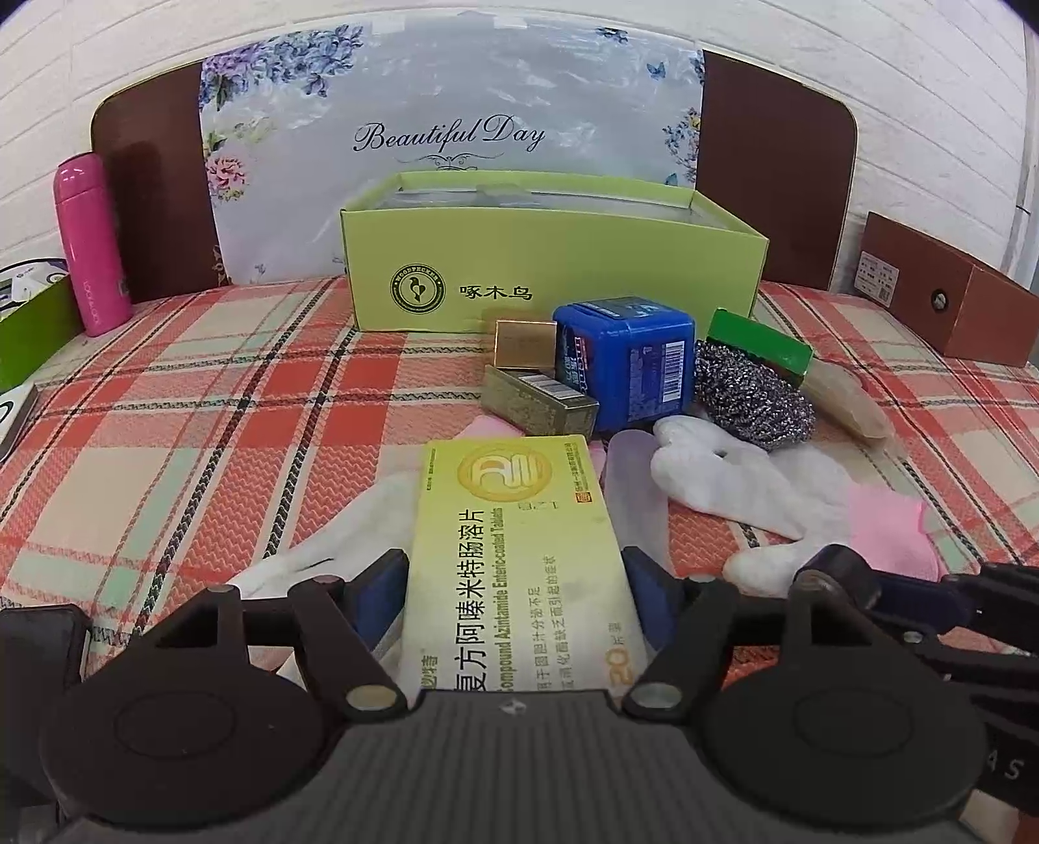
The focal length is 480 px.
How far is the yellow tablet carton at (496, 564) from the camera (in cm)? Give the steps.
True size ≈ 6.3 cm
Edges: (410, 566), (623, 563)
Size in pixels = √((623 − 410)² + (566 − 563)²) = 213 px
Distance = focal length × true size ÷ size in pixels = 480 × 6.3 ÷ 213 = 14.2 cm
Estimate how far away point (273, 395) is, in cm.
26.3
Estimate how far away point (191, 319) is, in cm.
35.4
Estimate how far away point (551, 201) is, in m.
0.40
